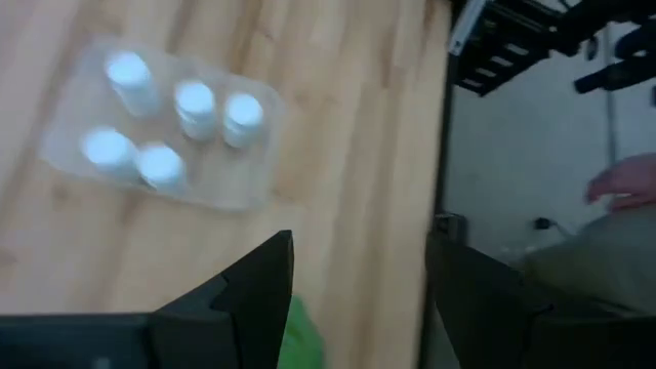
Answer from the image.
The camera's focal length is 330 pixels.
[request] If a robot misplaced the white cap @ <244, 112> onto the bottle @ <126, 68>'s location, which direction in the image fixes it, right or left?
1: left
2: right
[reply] 2: right
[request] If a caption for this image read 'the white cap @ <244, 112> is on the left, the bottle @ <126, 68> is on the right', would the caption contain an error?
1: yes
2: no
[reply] 1: yes
